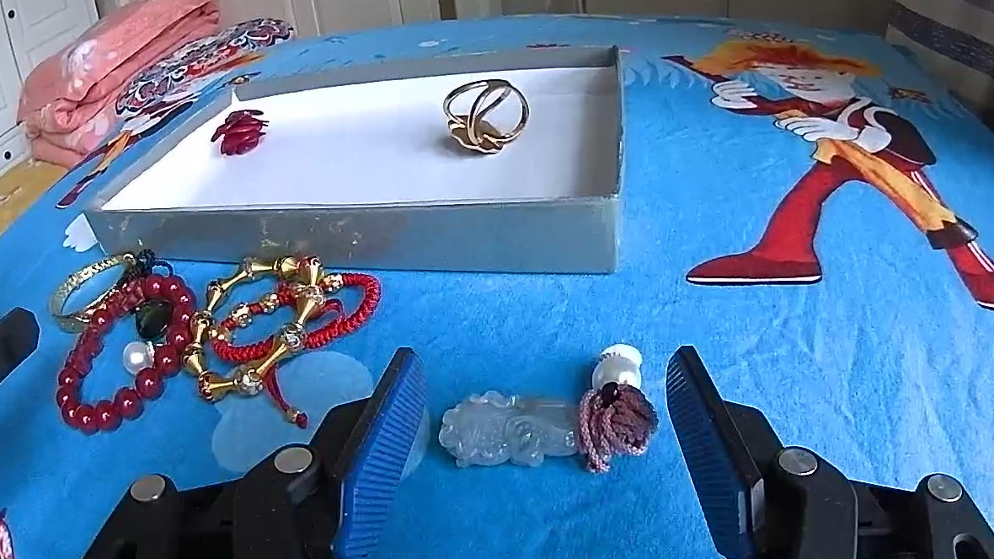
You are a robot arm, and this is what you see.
Which side is the pearl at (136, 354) on compared to the shallow grey box at (558, 233) in the image, right or left?
left

Is the pink tassel too wide for a 1.6 in grip? Return a boolean.
false

Horizontal position check: is the blue cartoon cloth at (918, 313) right or left of the pink tassel in the image?
right

To get to the pink tassel, must the red ornament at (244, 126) move right or left in the picture?
right

Using the red ornament as the baseline, is the pearl closer to the camera or farther from it?
closer

Quick one: is the red ornament closer to the lens than the pink tassel, or farther?
farther

If the blue cartoon cloth at (918, 313) is the reference, is the red ornament farther from the camera or closer?
farther

